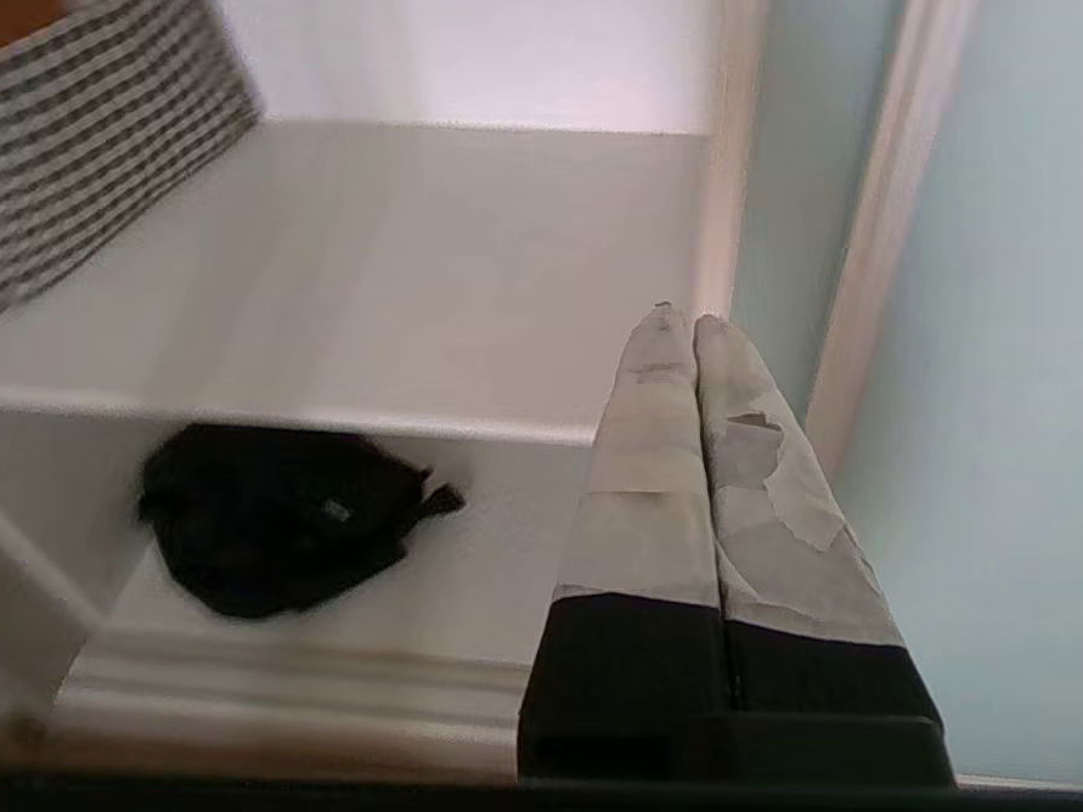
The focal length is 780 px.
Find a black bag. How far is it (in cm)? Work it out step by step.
Pixel: (285, 509)
Opposite edges: (139, 513), (406, 534)
Size in the image = sqrt((406 - 139)^2 + (534 - 513)^2) = 268 px
True size ≈ 35.4 cm
Depth = focal length * true size / size in the image = 780 * 35.4 / 268 = 103.0 cm
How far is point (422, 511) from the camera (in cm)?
108.5
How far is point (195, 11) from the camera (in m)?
0.83
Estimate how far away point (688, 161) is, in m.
0.91
